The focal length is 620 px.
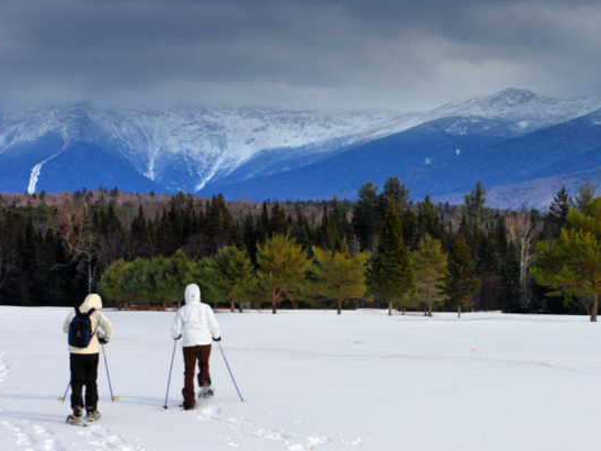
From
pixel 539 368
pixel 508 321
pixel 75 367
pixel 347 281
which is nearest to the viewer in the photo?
pixel 75 367

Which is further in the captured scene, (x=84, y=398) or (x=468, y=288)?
(x=468, y=288)

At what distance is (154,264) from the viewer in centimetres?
7605

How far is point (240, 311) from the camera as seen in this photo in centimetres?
6539

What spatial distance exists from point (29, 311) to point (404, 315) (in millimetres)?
37607

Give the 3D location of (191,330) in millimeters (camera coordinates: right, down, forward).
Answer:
(-1892, 1819, 10699)

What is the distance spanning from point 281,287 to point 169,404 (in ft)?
162

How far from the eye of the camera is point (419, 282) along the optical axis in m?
65.9

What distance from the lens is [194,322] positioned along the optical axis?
1076 cm

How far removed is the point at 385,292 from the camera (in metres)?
62.5

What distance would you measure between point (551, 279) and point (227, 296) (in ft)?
98.8

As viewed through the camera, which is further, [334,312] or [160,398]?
[334,312]

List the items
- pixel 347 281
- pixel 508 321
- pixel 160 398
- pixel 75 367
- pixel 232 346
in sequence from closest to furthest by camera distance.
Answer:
pixel 75 367 → pixel 160 398 → pixel 232 346 → pixel 508 321 → pixel 347 281

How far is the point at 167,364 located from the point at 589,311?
60172mm

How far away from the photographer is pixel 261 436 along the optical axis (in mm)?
8385

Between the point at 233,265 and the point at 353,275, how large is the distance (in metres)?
11.8

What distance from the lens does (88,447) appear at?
7.97 meters

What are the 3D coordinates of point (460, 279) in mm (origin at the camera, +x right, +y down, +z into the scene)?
(17565, 6007, 67776)

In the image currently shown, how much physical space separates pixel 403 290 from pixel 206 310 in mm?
52518

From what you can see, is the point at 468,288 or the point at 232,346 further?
the point at 468,288

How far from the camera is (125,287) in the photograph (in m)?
78.0

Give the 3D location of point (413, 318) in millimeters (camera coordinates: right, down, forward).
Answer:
(10184, 8385, 55718)

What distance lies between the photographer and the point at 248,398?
1124 cm
